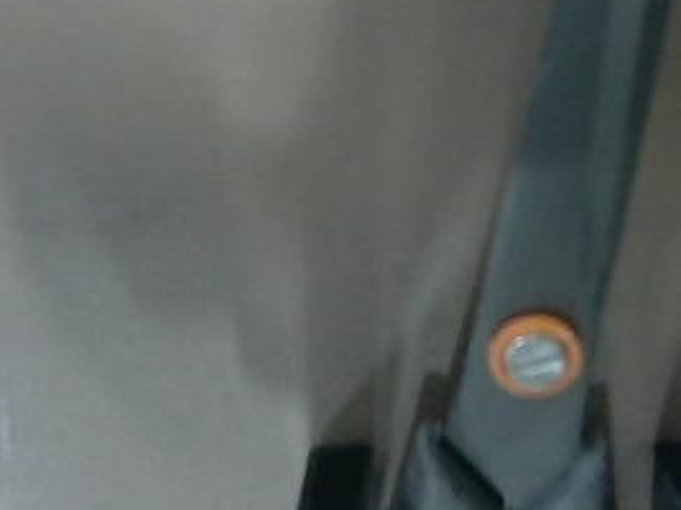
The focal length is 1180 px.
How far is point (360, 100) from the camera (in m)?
0.13
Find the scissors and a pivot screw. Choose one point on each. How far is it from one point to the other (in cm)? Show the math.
Scissors: at (598, 67), depth ≈ 12.3 cm
Pivot screw: at (539, 360), depth ≈ 13.5 cm
Gap in the image plane ≈ 3.4 cm
Depth gap = 13.5 − 12.3 = 1.2 cm
Straight-line distance = √(gap in the image plane² + depth gap²) = √(3.4² + 1.2²) = 3.6 cm
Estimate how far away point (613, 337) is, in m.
0.14
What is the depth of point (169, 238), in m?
0.14
